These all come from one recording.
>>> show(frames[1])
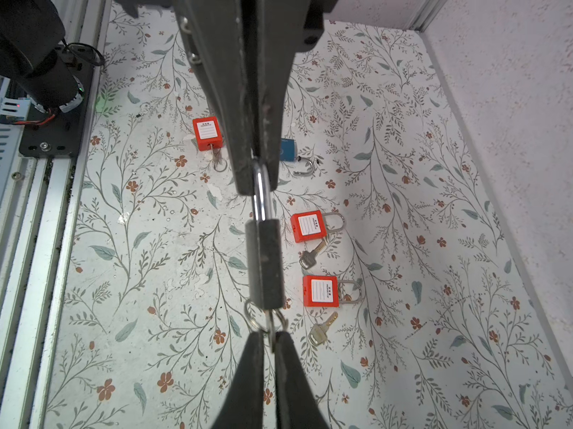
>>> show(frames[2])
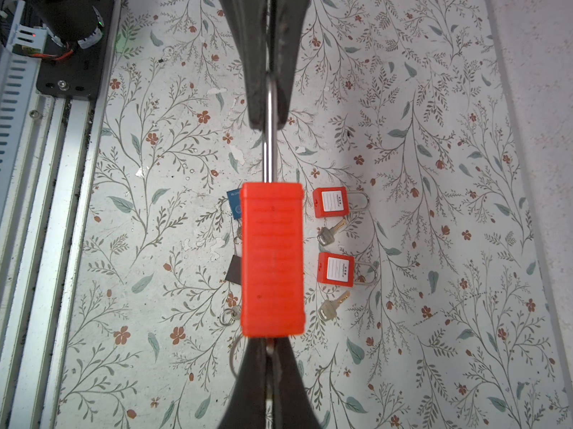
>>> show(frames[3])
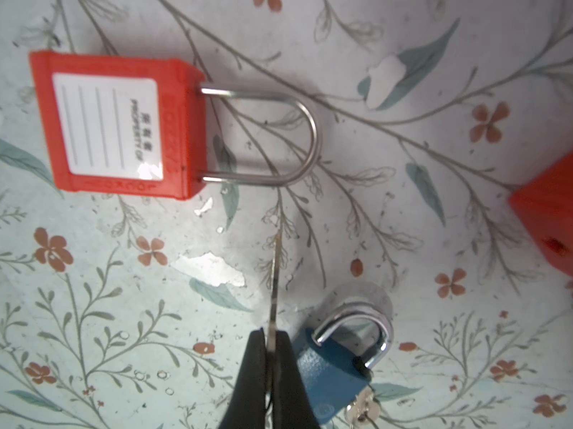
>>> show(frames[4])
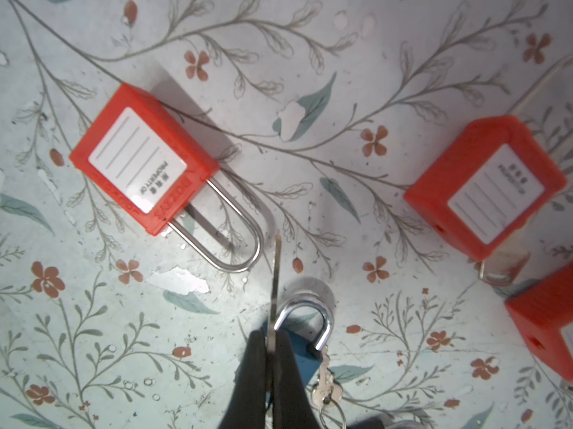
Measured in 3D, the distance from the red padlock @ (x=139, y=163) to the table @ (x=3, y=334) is 0.140 m.
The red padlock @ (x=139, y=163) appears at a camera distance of 0.093 m.
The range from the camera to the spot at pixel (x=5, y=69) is 0.097 m.
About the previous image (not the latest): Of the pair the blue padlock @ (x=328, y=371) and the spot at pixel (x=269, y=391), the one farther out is the blue padlock @ (x=328, y=371).
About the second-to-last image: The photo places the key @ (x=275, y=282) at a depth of 0.109 m.
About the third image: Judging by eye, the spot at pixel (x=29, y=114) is 0.084 m from the camera.
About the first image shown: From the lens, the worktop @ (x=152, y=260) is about 0.315 m away.
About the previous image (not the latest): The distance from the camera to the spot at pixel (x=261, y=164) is 0.093 m.
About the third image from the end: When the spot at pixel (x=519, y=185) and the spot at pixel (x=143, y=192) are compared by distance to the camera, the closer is the spot at pixel (x=143, y=192).
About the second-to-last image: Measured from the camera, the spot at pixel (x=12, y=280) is 0.107 m away.
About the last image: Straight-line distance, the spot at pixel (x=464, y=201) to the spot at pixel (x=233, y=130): 0.103 m.
